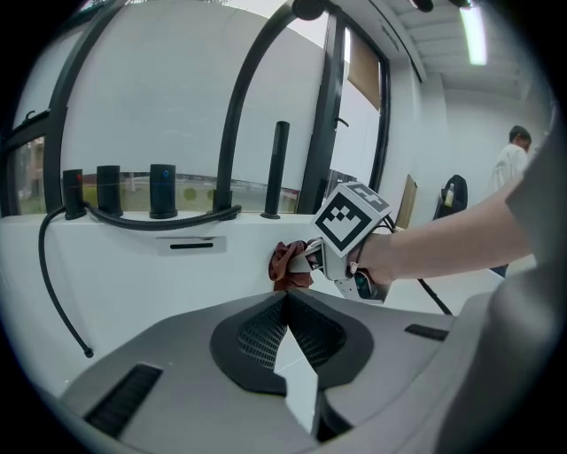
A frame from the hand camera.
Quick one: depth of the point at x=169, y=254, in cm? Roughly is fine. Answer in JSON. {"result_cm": 17}
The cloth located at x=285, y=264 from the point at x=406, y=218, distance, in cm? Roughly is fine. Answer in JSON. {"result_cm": 174}
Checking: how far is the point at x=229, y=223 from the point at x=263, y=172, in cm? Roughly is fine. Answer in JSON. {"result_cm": 59}
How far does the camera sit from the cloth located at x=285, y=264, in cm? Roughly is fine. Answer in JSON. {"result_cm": 25}
